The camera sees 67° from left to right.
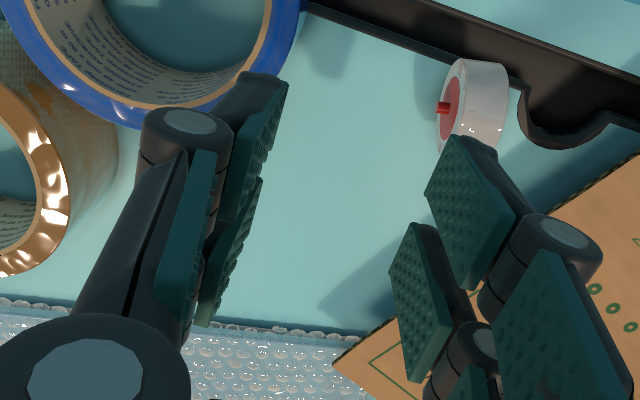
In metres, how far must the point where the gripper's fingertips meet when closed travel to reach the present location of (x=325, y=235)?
0.118

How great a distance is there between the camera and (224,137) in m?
0.084

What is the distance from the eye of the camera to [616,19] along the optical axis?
0.628 feet

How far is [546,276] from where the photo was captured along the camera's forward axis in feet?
0.262

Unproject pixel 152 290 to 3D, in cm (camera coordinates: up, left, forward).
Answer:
(-1.0, 1.8, 5.3)

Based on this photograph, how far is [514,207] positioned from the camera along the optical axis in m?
0.102

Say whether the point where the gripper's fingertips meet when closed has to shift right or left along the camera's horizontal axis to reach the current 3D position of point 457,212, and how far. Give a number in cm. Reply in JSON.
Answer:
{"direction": "right", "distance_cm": 2.7}

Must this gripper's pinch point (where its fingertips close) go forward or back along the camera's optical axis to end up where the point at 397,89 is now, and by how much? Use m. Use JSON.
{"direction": "forward", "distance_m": 0.080}

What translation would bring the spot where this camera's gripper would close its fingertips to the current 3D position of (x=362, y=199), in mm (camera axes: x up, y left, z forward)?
(4, -15, 106)

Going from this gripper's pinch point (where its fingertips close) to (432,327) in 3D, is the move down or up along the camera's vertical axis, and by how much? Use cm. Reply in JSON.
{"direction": "down", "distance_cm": 2.6}

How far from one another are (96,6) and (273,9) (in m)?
0.087

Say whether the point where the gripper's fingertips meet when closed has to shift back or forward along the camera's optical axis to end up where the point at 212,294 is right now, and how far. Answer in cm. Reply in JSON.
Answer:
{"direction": "back", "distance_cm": 2.1}

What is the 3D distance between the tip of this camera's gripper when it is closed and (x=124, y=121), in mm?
93

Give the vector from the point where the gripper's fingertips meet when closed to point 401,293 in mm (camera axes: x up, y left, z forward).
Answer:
(-24, -18, 10)

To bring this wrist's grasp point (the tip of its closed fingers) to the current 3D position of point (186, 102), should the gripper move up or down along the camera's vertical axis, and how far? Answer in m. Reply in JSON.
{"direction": "up", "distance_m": 0.037}

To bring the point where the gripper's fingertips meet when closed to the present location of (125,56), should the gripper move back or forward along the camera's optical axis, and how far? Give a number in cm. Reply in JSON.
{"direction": "forward", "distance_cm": 6.5}

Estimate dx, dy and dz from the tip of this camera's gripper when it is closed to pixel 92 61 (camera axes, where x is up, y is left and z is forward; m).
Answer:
(0.054, 0.088, 0.045)

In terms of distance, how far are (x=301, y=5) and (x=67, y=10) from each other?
86 mm

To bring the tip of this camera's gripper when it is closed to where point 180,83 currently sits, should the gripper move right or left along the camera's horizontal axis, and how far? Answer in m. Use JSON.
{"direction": "left", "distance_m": 0.062}

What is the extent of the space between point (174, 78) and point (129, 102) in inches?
1.37
